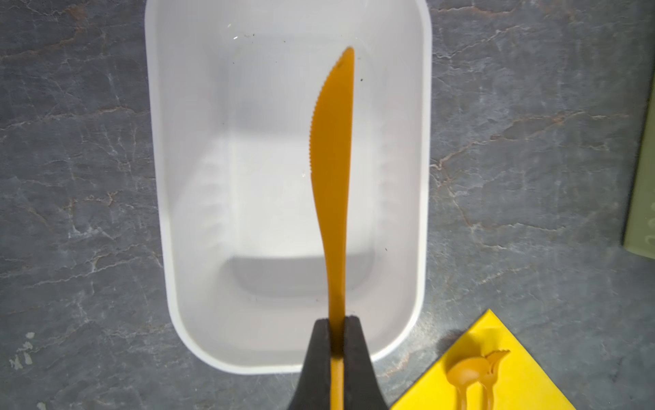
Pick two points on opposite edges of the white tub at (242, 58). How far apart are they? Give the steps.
Real span ≈ 16.3 cm
Opposite edges: (157, 186), (427, 186)
Span in pixels = 427 - 157 = 270 px
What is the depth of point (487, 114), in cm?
21.4
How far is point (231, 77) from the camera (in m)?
0.188
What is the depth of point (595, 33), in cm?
21.5
